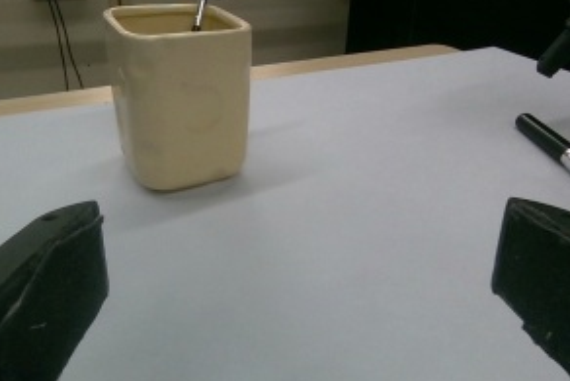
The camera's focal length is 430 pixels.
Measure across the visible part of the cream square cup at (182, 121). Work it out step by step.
Physical size ≈ 13.2 cm
Edge pixels: (176, 5), (186, 187)
Size in the image = √((186 − 176)² + (187 − 5)²) = 182 px
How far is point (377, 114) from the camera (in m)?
0.428
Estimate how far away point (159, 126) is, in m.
0.262
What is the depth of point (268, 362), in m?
0.193
